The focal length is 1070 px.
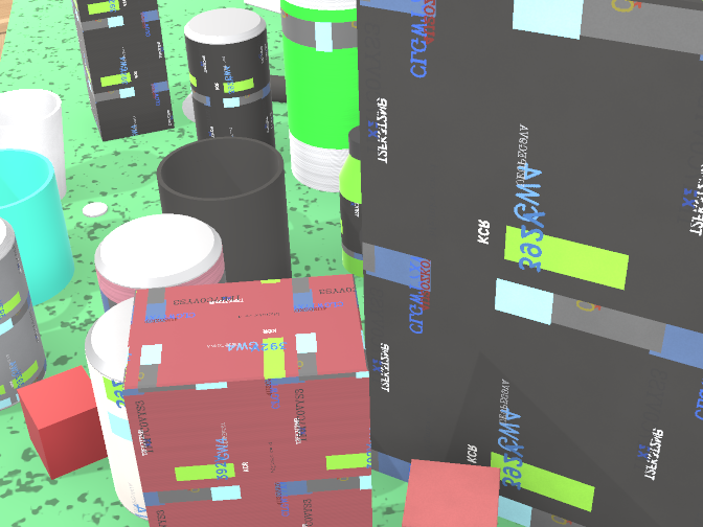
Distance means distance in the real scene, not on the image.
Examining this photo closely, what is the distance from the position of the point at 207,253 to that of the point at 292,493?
0.599ft

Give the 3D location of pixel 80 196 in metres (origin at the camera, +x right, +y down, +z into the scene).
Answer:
(-0.224, -0.056, 0.875)

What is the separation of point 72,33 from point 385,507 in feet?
2.476

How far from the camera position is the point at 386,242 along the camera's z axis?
51.9cm

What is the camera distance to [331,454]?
0.456m

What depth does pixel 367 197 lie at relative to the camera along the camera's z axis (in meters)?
0.509

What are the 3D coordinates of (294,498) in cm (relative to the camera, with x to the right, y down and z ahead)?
(-2.5, 10.3, 47.0)

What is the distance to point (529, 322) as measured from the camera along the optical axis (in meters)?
0.503

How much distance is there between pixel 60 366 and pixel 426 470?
0.275m

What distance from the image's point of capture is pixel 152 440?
44.3 centimetres

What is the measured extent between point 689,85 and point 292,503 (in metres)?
0.240

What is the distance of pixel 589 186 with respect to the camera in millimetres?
450

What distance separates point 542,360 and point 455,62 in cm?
15.2

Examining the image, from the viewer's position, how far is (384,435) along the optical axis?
594mm

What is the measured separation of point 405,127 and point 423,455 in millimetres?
200

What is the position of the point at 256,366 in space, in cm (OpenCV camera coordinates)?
(-3.9, 4.2, 43.4)

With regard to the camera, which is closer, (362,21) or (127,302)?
(362,21)

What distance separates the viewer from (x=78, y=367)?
2.081 ft

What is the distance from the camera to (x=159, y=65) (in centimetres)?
92.9
